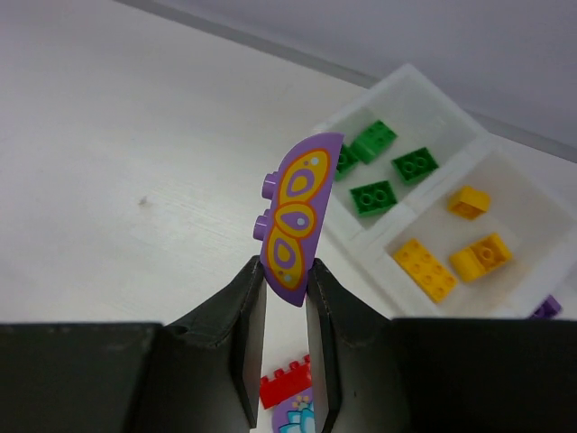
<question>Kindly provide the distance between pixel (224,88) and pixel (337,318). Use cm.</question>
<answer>They're about 42.7 centimetres apart.</answer>
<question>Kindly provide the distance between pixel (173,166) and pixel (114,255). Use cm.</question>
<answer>They're about 11.9 centimetres apart.</answer>
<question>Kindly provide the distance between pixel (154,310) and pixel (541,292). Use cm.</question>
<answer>They're about 35.6 centimetres apart.</answer>
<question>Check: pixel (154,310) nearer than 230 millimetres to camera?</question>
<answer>Nope.</answer>
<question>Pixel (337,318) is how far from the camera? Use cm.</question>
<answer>The depth is 8.1 centimetres.</answer>
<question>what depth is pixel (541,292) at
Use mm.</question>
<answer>298 millimetres or so.</answer>
